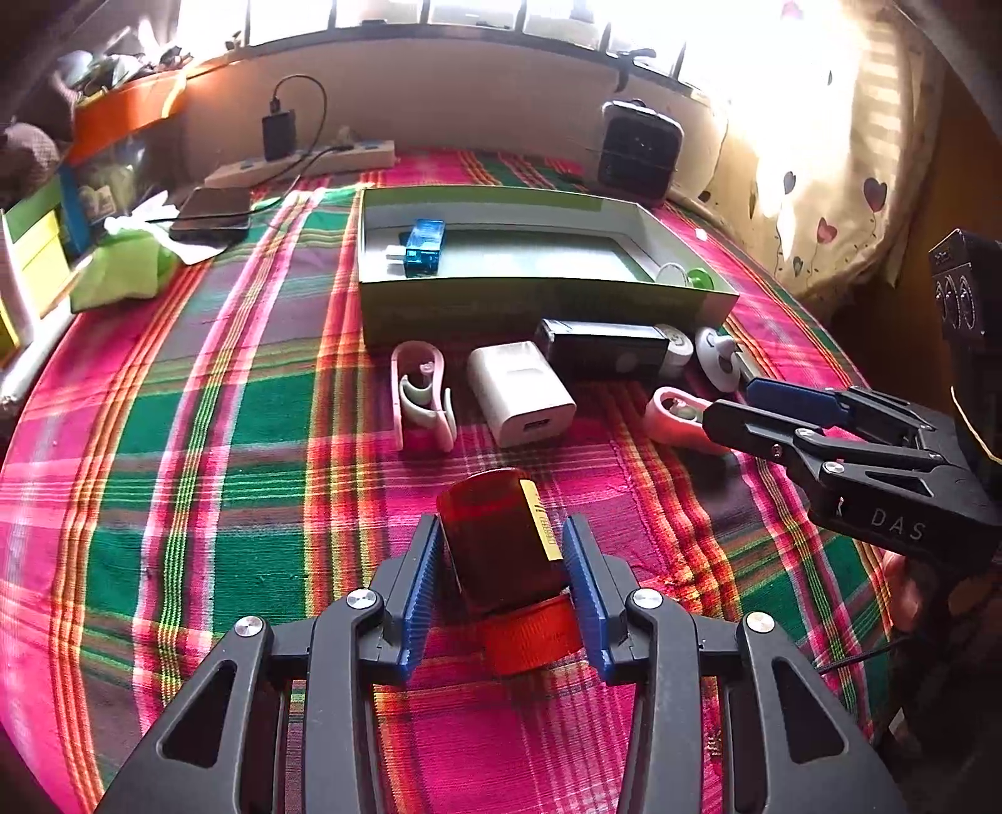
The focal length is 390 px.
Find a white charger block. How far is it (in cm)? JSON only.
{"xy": [526, 405], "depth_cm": 14.3}
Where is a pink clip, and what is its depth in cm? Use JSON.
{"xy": [676, 425], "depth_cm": 15.7}
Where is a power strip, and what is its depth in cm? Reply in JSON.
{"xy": [367, 154], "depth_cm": 36.1}
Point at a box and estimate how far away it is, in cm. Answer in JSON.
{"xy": [523, 255], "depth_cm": 25.5}
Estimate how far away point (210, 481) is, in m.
0.121
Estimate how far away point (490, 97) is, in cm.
42.3
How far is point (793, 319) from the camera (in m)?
0.304
